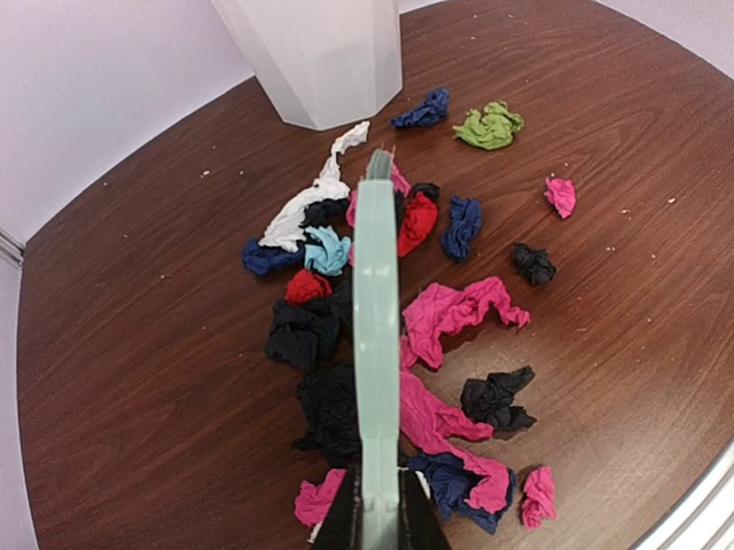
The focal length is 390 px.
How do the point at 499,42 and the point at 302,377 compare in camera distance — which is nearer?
the point at 302,377

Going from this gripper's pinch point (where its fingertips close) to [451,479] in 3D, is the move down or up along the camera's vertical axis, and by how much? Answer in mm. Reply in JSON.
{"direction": "down", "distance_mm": 62}

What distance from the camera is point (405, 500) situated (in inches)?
3.01

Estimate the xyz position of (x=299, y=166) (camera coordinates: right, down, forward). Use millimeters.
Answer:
(-81, -127, 390)

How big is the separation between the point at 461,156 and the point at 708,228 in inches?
10.09

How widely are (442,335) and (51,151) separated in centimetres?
62.6

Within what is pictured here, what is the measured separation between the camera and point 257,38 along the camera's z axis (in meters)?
0.301

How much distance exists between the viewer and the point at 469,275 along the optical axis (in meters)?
0.295

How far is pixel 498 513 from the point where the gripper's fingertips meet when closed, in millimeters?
160

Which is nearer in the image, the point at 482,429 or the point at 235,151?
the point at 482,429

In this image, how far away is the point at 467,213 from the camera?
308 mm

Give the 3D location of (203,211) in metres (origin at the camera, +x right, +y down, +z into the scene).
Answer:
(-0.189, -0.083, 0.388)

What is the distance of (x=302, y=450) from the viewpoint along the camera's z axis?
0.253 meters

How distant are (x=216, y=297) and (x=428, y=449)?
22.5cm

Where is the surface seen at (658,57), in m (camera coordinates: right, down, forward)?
(0.424, -0.345, 0.403)

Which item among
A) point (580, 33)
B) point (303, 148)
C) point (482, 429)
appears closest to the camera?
point (482, 429)

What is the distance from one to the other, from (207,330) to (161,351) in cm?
5.3

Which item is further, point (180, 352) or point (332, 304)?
point (180, 352)

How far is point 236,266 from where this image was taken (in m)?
0.342

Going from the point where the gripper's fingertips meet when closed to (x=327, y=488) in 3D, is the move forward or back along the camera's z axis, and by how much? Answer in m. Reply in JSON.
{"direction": "forward", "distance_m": 0.118}

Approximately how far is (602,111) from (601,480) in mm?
379

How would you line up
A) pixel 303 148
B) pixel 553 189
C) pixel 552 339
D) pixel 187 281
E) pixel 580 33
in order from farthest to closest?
1. pixel 580 33
2. pixel 303 148
3. pixel 187 281
4. pixel 553 189
5. pixel 552 339

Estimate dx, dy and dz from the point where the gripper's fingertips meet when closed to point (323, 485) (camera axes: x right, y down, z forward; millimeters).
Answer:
(-33, 68, 120)

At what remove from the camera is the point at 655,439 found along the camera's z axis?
0.207 m

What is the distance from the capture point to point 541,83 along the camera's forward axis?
15.60 inches

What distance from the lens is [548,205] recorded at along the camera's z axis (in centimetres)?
31.1

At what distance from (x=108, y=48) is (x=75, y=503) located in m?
0.566
